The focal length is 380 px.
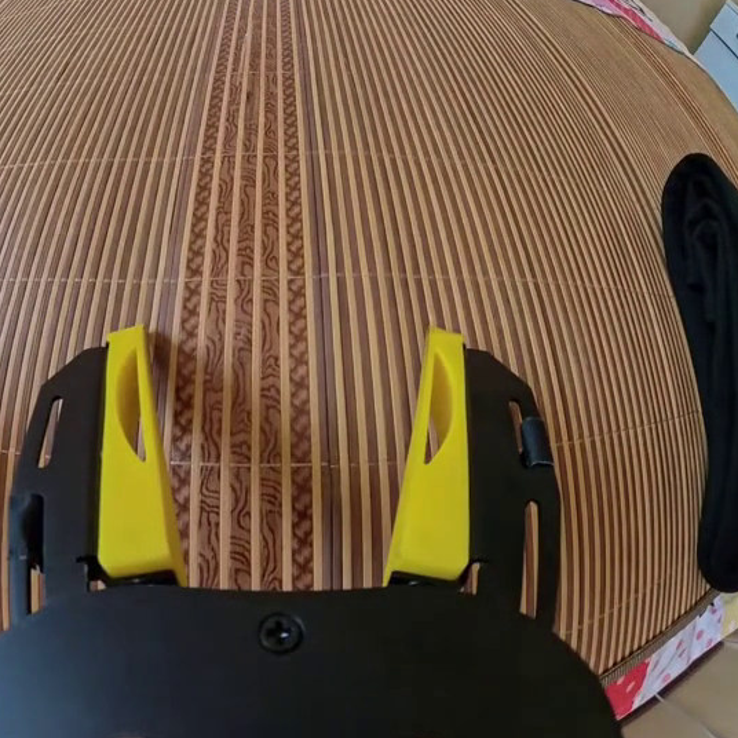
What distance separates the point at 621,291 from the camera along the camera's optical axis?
0.189 m

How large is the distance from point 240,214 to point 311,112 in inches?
3.19

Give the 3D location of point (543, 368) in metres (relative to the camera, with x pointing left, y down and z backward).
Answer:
(-0.075, 0.001, -0.161)

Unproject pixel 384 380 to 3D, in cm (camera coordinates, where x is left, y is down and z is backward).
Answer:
(-0.6, 0.4, -14.2)

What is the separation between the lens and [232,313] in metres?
0.135

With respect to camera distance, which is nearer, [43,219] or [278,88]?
[43,219]

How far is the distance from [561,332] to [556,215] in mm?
71

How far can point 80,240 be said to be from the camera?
0.127 metres

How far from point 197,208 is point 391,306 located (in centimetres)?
9.2

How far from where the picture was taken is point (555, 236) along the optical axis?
187mm

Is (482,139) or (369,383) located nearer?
(369,383)

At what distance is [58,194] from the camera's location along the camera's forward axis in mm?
130

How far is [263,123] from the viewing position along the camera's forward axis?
16.7 cm

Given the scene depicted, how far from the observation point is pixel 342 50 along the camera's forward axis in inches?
7.96

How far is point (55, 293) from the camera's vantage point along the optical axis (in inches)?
4.70

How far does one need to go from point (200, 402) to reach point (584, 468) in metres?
0.156

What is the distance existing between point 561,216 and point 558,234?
0.015 meters

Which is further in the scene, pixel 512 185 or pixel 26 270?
pixel 512 185

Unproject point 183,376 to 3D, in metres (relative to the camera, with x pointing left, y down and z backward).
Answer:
(0.064, 0.003, -0.124)

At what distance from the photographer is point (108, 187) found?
5.38 inches

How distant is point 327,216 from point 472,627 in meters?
0.152
